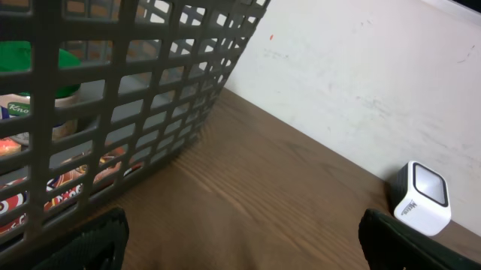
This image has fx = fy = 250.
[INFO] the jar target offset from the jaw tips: Left 8 inches; up 2 inches; forward 6 inches.
